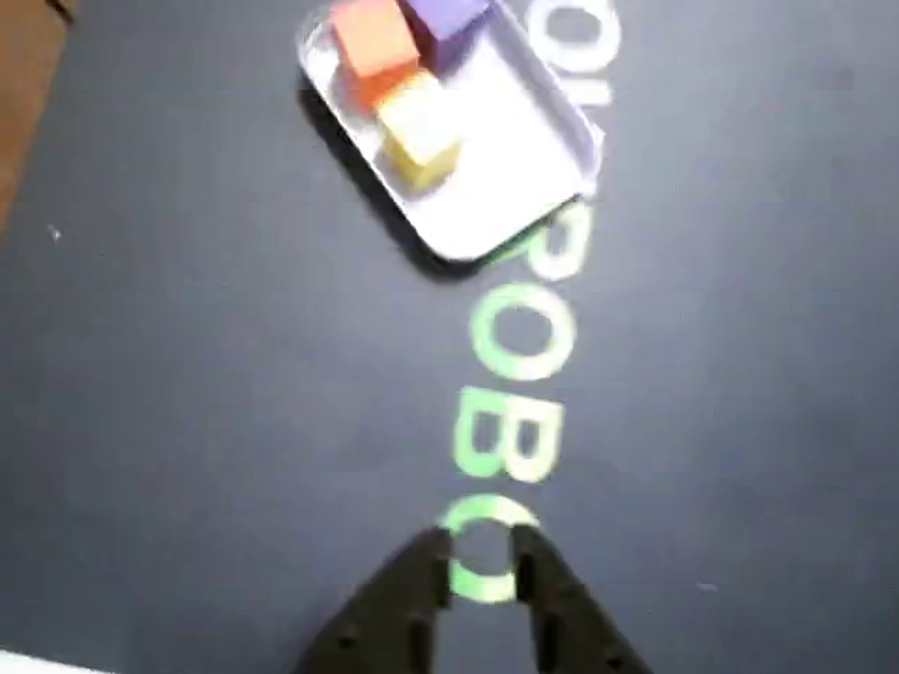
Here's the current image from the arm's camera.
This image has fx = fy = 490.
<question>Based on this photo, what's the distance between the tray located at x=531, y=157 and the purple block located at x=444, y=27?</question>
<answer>5.7 cm</answer>
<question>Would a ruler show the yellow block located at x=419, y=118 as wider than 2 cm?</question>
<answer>yes</answer>
